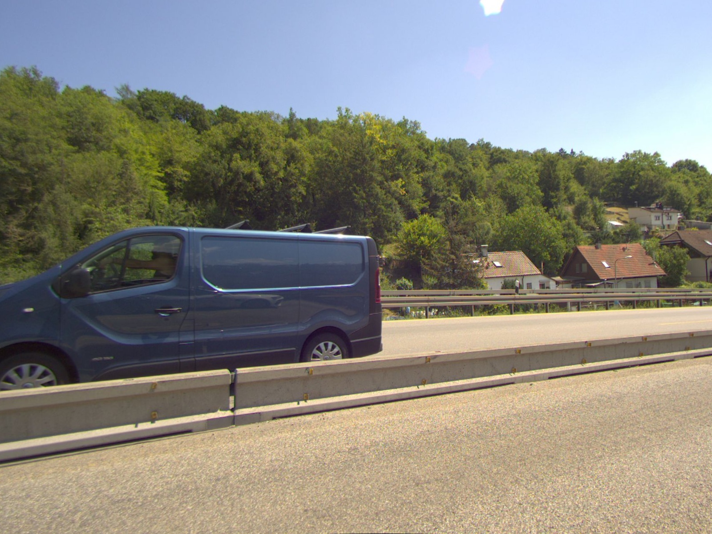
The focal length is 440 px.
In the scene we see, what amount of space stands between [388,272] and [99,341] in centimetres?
353

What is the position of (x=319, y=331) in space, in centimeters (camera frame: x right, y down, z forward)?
(-47, 81, 574)

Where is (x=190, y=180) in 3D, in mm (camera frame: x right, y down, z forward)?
(-26613, -13505, 72681)

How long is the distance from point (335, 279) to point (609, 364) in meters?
4.64

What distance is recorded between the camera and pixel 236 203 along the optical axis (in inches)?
2847

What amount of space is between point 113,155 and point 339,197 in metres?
34.5

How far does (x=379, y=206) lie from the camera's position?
64.0 metres

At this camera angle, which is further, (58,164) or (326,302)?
(58,164)

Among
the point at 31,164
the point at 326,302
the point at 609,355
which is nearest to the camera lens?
the point at 326,302

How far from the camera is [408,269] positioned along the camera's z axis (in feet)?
21.0

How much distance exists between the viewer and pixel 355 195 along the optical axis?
63.0m

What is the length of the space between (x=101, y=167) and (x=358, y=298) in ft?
166

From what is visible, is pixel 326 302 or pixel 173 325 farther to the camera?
pixel 326 302

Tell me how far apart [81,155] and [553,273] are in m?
60.9

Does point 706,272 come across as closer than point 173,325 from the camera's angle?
No

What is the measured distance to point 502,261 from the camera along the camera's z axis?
5552 cm

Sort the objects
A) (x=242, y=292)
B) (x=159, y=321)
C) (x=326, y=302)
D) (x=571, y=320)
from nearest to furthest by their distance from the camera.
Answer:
(x=159, y=321)
(x=242, y=292)
(x=326, y=302)
(x=571, y=320)

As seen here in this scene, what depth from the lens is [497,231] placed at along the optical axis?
67.2 m

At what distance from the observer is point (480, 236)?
221 ft

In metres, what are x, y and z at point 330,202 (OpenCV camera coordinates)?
(-4.30, -10.77, 76.92)

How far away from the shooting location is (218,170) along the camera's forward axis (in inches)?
2700

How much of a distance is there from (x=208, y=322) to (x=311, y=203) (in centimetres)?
7121

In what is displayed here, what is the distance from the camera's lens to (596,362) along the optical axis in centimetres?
663
